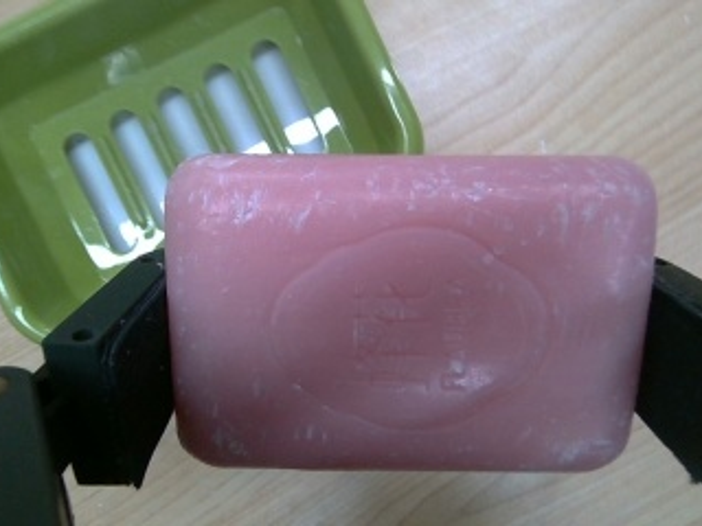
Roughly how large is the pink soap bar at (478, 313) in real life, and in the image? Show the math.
Actual size ≈ 7.0 cm
Opposite edges: (170, 313), (646, 313)
Apparent size = 646 - 170 = 476 px
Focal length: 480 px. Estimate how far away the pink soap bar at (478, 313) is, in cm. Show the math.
Distance from the camera = focal length × actual size / apparent size = 480 × 7.0 / 476 = 7.1 cm
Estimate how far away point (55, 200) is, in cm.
15.6
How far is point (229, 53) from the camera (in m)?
0.155
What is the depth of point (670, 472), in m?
0.174
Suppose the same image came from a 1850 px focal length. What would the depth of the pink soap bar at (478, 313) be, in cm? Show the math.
Distance from the camera = focal length × actual size / apparent size = 1850 × 7.0 / 476 = 27.2 cm
